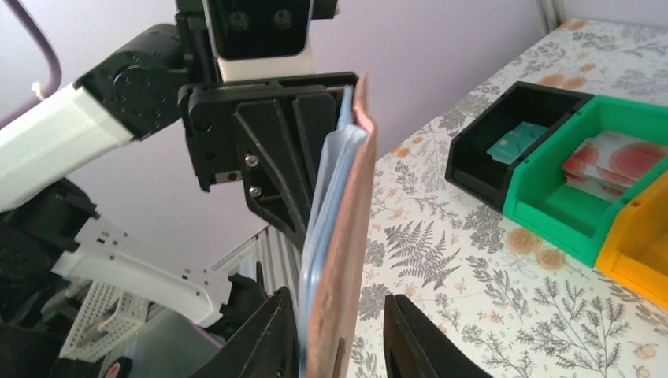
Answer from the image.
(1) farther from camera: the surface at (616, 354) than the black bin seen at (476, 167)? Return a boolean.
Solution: False
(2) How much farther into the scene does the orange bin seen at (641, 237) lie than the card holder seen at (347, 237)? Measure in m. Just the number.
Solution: 0.245
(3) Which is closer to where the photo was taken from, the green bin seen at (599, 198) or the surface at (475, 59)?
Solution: green bin seen at (599, 198)
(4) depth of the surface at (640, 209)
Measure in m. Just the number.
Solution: 0.310
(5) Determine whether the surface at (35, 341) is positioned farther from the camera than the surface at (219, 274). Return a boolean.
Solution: True
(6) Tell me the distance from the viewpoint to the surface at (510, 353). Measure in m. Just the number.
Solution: 0.367
